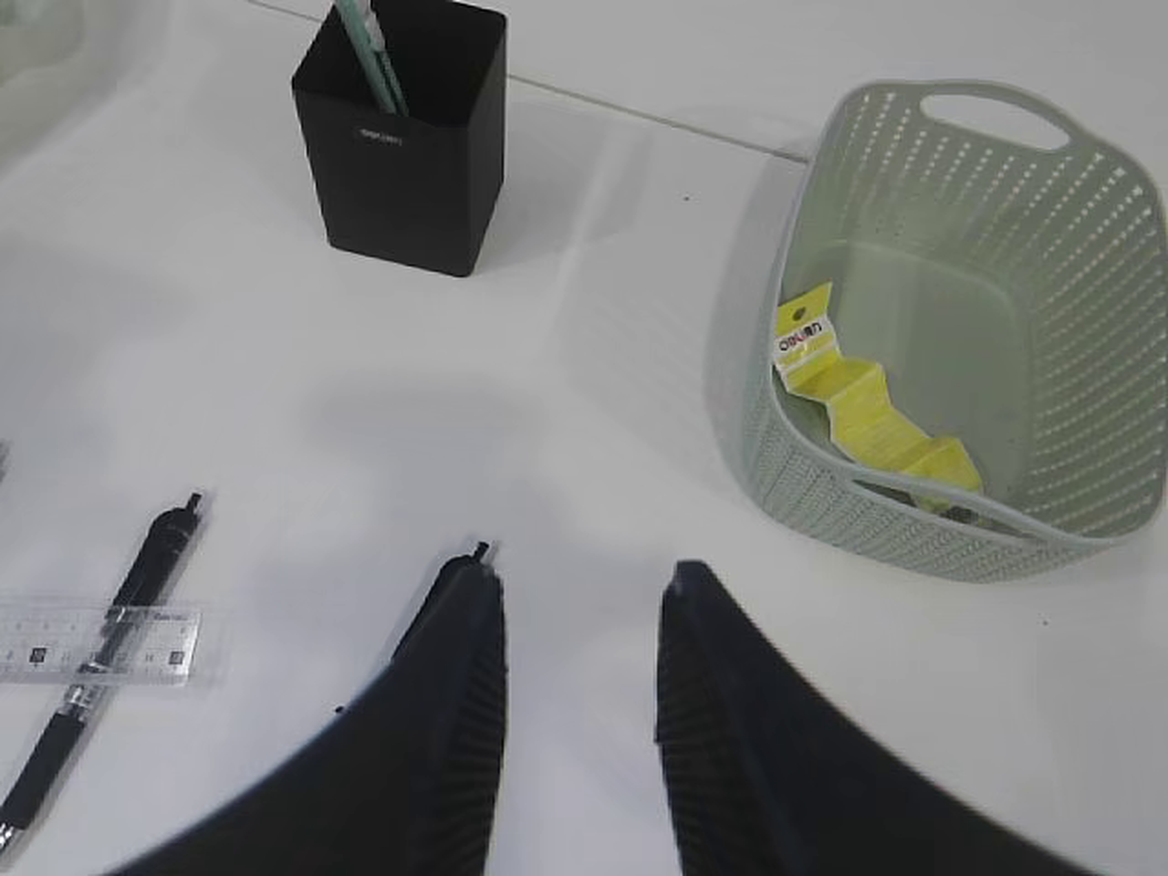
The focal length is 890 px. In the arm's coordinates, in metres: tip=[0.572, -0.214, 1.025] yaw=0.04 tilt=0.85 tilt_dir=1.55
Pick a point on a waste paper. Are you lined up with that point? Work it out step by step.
Waste paper: pixel (871, 406)
Where the gripper would land, going straight down: (523, 730)
Error right in the image ≈ 0.161 m
Error up in the image ≈ 0.143 m
Image right, in the arm's axes = (cos(yaw), sin(yaw)) = (cos(0.04), sin(0.04)) = (0.999, 0.040)
Image up, in the arm's axes = (-sin(yaw), cos(yaw)) = (-0.040, 0.999)
Move = error right × image right + error up × image up = 0.161 × (0.999, 0.040) + 0.143 × (-0.040, 0.999) = (0.155, 0.149) m
Target = tip + move = (0.572, -0.214) + (0.155, 0.149) = (0.727, -0.065) m
Distance to move = √(0.155² + 0.149²) = 0.215 m
Lined up (within 0.02 m)? 0.215 ≥ 0.02, so no
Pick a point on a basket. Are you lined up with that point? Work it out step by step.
Basket: pixel (913, 531)
Where the gripper would land, going straight down: (523, 730)
Error right in the image ≈ 0.145 m
Error up in the image ≈ 0.066 m
Image right, in the arm's axes = (cos(yaw), sin(yaw)) = (cos(0.04), sin(0.04)) = (0.999, 0.040)
Image up, in the arm's axes = (-sin(yaw), cos(yaw)) = (-0.040, 0.999)
Move = error right × image right + error up × image up = 0.145 × (0.999, 0.040) + 0.066 × (-0.040, 0.999) = (0.142, 0.072) m
Target = tip + move = (0.572, -0.214) + (0.142, 0.072) = (0.714, -0.142) m
Distance to move = √(0.142² + 0.072²) = 0.159 m
Lined up (within 0.02 m)? 0.159 ≥ 0.02, so no
